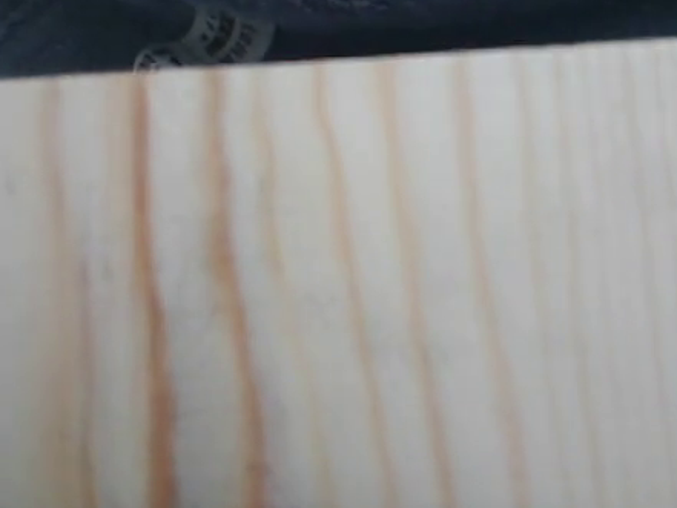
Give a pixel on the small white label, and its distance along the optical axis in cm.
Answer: (x=211, y=39), 18.1 centimetres
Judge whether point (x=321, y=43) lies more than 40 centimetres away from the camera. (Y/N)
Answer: N
